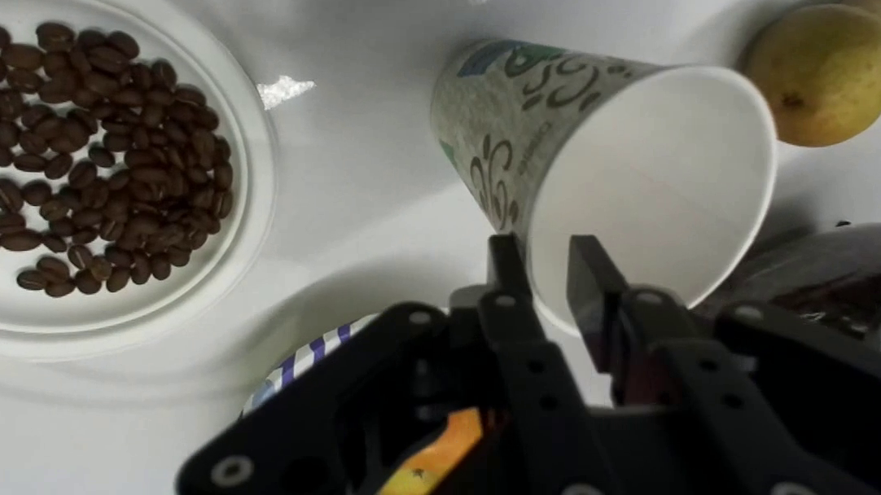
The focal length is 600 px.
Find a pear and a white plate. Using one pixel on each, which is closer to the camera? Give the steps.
Pear: pixel (818, 72), depth ~ 26.1 cm
White plate: pixel (258, 186), depth ~ 23.5 cm
Depths: 23.5 < 26.1
Closer: white plate
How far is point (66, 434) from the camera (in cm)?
26.8
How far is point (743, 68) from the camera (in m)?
0.307
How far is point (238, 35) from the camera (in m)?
0.218
